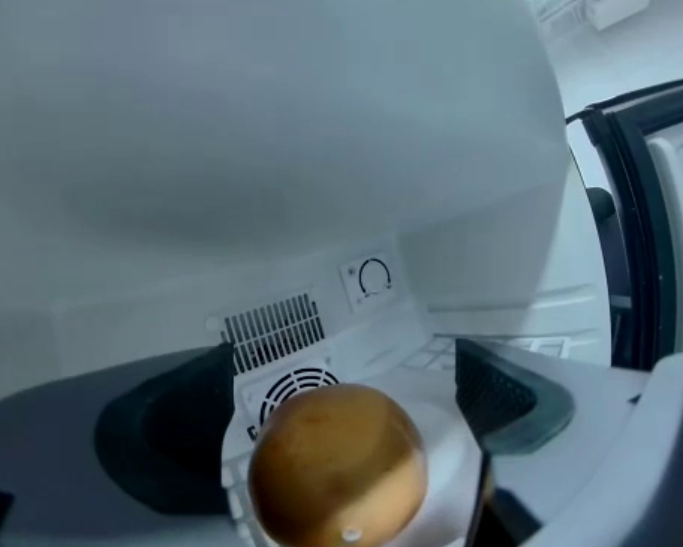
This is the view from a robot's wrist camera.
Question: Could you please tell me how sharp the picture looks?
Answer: The picture looks somewhat soft and slightly blurry.

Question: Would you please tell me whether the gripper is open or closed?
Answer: The gripper is open, with a wide gap between its two fingers.

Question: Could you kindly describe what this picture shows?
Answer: A gripper with two dark fingertips reaches into a white compartment that looks like the inside of a fridge or freezer, with a shiny golden-brown rounded object near the bottom of the view and vents and a dial on the back wall.

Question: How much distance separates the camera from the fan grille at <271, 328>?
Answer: approx. 19.2 centimeters

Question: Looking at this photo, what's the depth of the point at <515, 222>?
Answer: approx. 16.4 centimeters

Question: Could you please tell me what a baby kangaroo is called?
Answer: A joey

